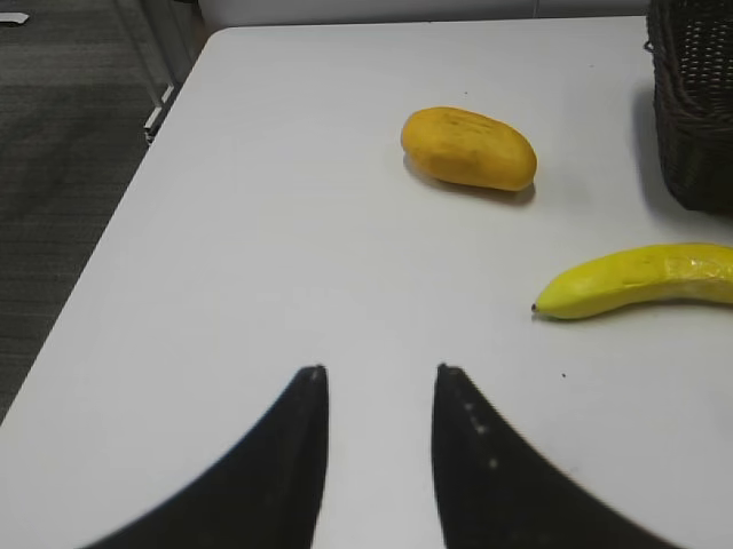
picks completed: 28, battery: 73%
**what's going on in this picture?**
a gripper with two dark fingers is over a white table that has a yellow banana, an orange-yellow oval fruit and part of a dark basket on it.

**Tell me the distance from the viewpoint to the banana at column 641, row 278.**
34.8 cm

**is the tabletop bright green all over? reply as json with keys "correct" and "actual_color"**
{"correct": false, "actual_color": "white"}

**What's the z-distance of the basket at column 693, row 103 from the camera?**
35.6 cm

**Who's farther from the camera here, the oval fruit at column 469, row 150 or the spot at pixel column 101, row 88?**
the spot at pixel column 101, row 88

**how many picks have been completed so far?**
28 picks

